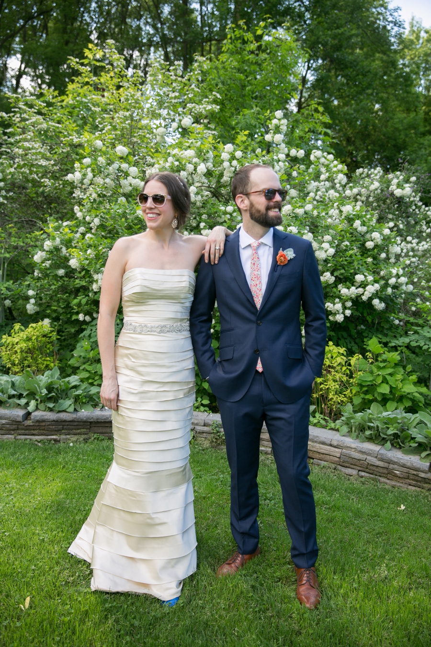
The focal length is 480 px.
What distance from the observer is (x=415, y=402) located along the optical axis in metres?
4.52

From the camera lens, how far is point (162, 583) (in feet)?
8.38

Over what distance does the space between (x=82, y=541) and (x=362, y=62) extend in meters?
17.4

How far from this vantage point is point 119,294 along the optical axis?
9.01ft

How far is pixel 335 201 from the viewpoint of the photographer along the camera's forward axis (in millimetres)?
5789

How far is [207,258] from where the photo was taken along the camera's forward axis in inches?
108

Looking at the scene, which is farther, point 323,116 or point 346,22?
point 346,22

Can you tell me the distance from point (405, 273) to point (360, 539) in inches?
155

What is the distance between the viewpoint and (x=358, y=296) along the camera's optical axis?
18.1 ft

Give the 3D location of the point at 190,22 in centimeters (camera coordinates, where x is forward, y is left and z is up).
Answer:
(1541, 81, 975)

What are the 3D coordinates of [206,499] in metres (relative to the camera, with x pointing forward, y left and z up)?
(3.58, 0.07, -1.33)

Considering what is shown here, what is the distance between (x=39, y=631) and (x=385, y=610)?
5.62ft

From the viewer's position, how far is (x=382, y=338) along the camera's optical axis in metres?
5.71

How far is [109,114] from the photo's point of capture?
7.86 m

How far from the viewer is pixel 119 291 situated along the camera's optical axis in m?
2.74

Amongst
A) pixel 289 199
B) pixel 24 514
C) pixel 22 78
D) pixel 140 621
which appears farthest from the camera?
pixel 22 78

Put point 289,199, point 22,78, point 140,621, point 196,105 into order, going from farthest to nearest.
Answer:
point 22,78
point 196,105
point 289,199
point 140,621

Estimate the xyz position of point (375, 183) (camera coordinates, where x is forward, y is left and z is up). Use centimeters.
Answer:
(731, -245, 215)

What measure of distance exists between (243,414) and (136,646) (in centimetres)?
119

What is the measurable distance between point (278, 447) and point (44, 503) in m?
1.90

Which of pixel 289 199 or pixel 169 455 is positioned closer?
pixel 169 455

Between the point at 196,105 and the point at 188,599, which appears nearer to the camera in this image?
the point at 188,599

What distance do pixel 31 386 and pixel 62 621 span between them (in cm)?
283
